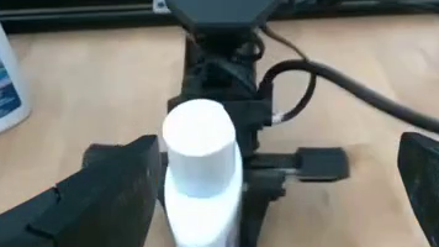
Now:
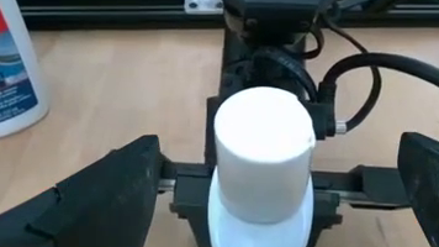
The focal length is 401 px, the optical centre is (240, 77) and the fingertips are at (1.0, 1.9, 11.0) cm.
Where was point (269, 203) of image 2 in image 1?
[203, 182]
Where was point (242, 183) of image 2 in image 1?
[183, 170]
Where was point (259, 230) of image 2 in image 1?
[198, 201]
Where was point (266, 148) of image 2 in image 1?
[200, 146]
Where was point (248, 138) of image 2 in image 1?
[186, 143]
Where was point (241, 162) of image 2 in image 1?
[182, 156]
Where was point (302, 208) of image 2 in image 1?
[231, 184]
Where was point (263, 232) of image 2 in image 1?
[201, 203]
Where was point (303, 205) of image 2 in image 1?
[233, 182]
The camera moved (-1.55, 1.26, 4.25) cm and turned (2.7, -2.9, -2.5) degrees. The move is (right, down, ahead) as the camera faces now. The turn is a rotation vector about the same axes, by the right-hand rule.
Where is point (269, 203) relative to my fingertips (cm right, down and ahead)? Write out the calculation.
Match in image 1: (203, 182)
Lens distortion: small
Corrected for the turn = (203, 182) rotated by (-2.7, 2.9, 2.5) degrees = (218, 201)
Shift in x = 218 - 269 = -51 px
Pixels from centre = 218 - 240 = -22 px
Depth = (focal length * move right - pixels from centre * move ahead) / shift = (401 * (-1.55) - (-22) * 4.25) / (-51) = (-621.55 - (-93.5)) / (-51) = -528.05 / (-51) = 10.4 cm
Right of the camera = (x - centre x) * depth / focal length = (269 - 240) * 10.4 / 401 = 0.8 cm
Down from the camera = (y - centre y) * depth / focal length = (203 - 77) * 10.4 / 401 = 3.3 cm
From the fingertips = (right, down, depth) - fingertips = (0.8, 3.3, 10.4) - (1.0, 1.9, 11.0) = (-0.2, 1.4, -0.6) cm
Would the fingertips close on that exact spot? maybe
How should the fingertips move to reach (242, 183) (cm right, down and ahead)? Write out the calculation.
Match in image 1: (183, 170)
Lens distortion: small
Corrected for the turn = (183, 170) rotated by (-2.7, 2.9, 2.5) degrees = (199, 187)
Shift in x = 199 - 242 = -43 px
Pixels from centre = 199 - 240 = -41 px
Depth = (focal length * move right - pixels from centre * move ahead) / shift = (401 * (-1.55) - (-41) * 4.25) / (-43) = (-621.55 - (-174.25)) / (-43) = -447.3 / (-43) = 10.4 cm
Right of the camera = (x - centre x) * depth / focal length = (242 - 240) * 10.4 / 401 = 0.1 cm
Down from the camera = (y - centre y) * depth / focal length = (183 - 77) * 10.4 / 401 = 2.7 cm
From the fingertips = (right, down, depth) - fingertips = (0.1, 2.7, 10.4) - (1.0, 1.9, 11.0) = (-0.9, 0.8, -0.6) cm
Would the fingertips close on that exact spot? yes
